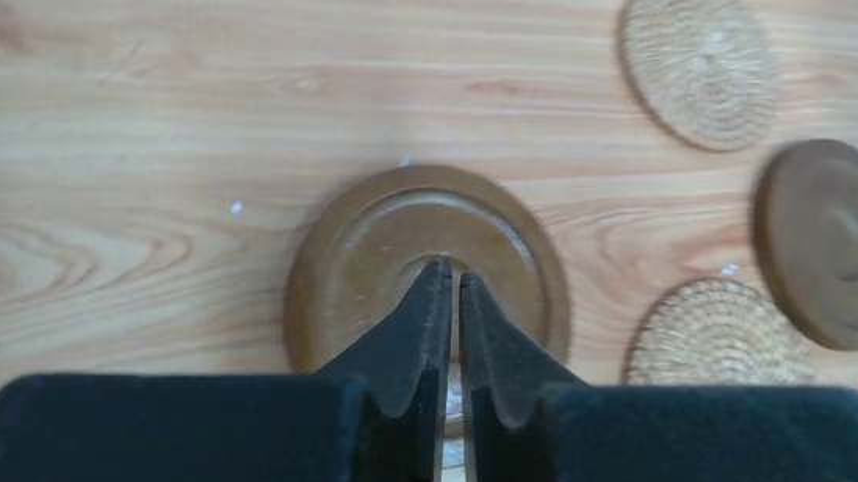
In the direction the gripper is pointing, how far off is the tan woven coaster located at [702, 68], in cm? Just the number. 17.5
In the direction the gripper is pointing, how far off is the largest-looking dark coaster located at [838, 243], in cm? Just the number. 10.6
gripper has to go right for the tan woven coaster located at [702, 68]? yes
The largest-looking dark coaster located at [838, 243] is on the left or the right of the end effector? right
